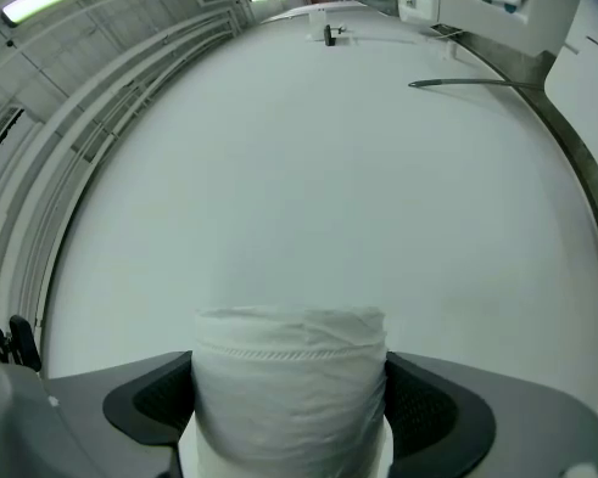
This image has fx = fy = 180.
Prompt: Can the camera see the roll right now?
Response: yes

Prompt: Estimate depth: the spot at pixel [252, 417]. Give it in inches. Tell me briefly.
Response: Maybe 2.3 in.

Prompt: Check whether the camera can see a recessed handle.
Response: no

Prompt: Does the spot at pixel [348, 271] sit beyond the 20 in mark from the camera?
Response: no

